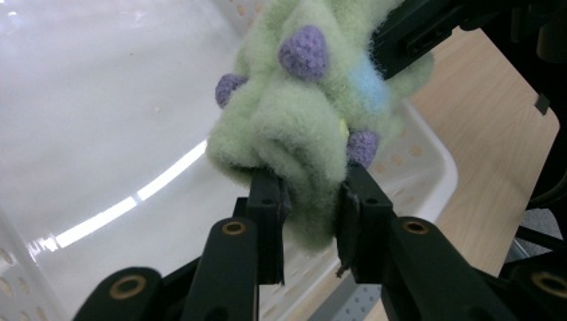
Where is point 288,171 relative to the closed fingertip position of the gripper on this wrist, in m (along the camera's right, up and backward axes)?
(-0.008, 0.004, 0.025)

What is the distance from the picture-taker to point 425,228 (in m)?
0.068

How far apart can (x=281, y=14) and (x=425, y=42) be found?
5.1 cm

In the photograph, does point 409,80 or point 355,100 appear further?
point 409,80

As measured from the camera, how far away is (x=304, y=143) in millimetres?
81

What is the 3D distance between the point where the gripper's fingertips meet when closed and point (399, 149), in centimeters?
9.8

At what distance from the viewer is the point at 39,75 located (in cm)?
17.5

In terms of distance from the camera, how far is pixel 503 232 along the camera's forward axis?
300mm

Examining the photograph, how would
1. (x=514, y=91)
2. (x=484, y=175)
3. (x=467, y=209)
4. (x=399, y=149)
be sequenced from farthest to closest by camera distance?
(x=514, y=91)
(x=484, y=175)
(x=467, y=209)
(x=399, y=149)

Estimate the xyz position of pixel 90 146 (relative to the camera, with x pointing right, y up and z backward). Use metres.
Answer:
(-0.116, 0.009, -0.172)

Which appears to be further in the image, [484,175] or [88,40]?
[484,175]

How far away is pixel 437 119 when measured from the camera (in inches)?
12.81

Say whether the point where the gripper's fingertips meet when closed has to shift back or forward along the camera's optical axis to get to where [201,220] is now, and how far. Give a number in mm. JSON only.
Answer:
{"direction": "forward", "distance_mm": 69}

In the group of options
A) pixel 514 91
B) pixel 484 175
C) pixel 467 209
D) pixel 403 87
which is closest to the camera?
pixel 403 87

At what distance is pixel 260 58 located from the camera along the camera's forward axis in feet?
0.327

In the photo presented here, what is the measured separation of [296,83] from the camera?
0.085 metres

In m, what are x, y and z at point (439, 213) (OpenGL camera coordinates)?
(0.082, -0.028, -0.153)

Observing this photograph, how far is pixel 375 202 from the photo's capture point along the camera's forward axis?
7.5 cm

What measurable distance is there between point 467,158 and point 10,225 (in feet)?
1.265

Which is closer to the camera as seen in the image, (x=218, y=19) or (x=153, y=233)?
(x=153, y=233)

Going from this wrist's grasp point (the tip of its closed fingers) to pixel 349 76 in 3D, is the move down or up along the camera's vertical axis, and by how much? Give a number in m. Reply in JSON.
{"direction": "up", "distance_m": 0.033}

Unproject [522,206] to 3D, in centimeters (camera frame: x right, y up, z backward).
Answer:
(27.3, -5.2, -32.9)

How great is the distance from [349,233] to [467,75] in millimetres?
409

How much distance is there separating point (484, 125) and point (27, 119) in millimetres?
444

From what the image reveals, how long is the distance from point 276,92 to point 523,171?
0.405 meters

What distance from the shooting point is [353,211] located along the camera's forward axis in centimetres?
7.8

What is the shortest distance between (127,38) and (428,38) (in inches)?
7.96
